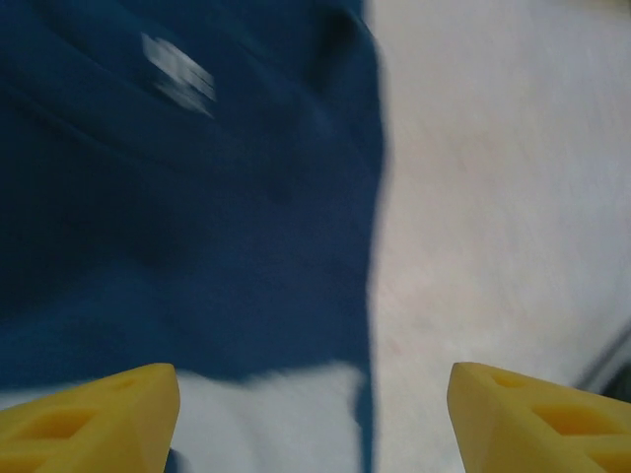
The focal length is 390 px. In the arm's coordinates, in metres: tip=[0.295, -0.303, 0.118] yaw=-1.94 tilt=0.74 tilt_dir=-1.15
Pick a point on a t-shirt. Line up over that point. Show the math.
T-shirt: at (177, 217)
Spot straight below the gripper: (198, 327)
Error right in the picture ≈ -0.010 m
Error up in the picture ≈ 0.048 m
Picture right, in the arm's axes = (cos(yaw), sin(yaw)) = (cos(-1.94), sin(-1.94)) = (-0.361, -0.933)
Picture up, in the arm's axes = (-sin(yaw), cos(yaw)) = (0.933, -0.361)
Move = error right × picture right + error up × picture up = -0.010 × (-0.361, -0.933) + 0.048 × (0.933, -0.361) = (0.048, -0.008) m
New position = tip + move = (0.295, -0.303) + (0.048, -0.008) = (0.343, -0.311) m
Length of the move = √(0.048² + (-0.008)²) = 0.049 m
Already lined up (within 0.02 m)? 0.049 ≥ 0.02, so no
